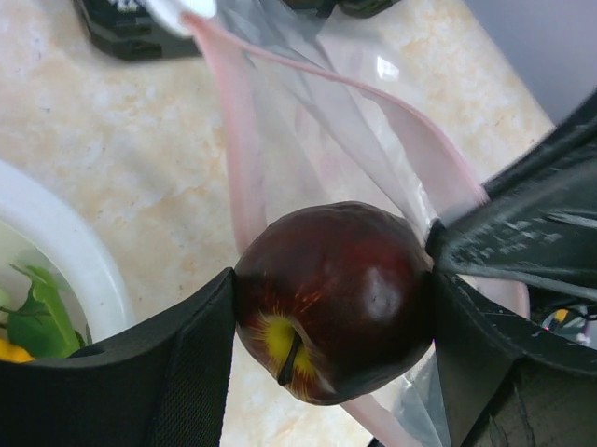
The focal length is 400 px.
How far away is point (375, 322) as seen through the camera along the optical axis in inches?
4.54

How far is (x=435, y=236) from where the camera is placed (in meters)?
0.124

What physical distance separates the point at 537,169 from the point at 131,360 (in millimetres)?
115

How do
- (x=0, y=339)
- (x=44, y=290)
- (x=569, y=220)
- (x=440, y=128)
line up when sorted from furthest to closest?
(x=440, y=128)
(x=0, y=339)
(x=44, y=290)
(x=569, y=220)

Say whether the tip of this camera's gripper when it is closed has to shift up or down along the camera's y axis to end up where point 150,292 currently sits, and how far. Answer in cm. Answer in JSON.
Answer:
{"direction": "down", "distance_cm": 3.1}

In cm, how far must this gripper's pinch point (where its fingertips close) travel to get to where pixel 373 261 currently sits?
3.0

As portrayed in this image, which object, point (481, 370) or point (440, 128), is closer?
point (481, 370)

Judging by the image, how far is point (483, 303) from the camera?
10.2 centimetres

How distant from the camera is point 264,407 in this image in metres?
0.309

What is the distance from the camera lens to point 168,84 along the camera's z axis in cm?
34.9

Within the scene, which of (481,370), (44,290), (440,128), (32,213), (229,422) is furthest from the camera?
(440,128)

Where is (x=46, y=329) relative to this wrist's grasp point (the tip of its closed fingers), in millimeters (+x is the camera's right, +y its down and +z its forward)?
(-151, 38, 83)

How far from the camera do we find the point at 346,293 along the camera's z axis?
116mm

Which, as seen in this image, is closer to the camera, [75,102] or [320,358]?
[320,358]

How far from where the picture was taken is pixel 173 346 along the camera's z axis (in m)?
0.083

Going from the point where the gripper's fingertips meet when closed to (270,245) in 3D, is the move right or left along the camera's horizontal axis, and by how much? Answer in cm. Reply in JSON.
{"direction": "left", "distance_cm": 2.4}

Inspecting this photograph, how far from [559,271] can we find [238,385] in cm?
25.0

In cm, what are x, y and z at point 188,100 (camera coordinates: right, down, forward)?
(-9.2, -10.5, 35.2)

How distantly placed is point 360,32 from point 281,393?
0.385 meters

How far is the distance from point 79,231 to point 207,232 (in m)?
0.170

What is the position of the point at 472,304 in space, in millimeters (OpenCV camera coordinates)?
(45, 21, 101)

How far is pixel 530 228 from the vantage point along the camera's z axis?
0.372 ft

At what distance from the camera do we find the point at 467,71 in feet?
1.664

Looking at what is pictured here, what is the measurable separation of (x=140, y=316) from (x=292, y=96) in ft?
0.734

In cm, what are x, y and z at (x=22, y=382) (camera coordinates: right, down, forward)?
(-3.1, 1.8, 4.8)

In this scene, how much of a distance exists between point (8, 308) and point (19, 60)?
18.5 cm

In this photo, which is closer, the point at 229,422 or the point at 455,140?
the point at 229,422
